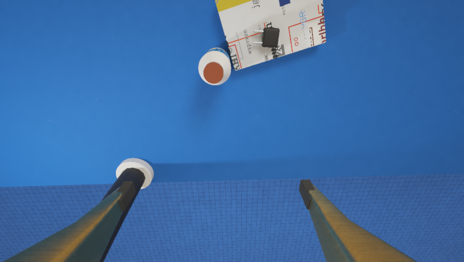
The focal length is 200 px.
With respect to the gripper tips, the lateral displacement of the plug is 7.5 cm to the right.
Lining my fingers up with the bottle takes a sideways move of 1.5 cm to the left.
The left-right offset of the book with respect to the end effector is 7.7 cm to the right.
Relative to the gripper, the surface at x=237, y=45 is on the right.
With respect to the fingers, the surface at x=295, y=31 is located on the right.
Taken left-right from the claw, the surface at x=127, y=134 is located 24.4 cm to the left.
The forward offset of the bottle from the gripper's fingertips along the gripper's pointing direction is 20.9 cm.
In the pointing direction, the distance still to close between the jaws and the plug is 30.5 cm.
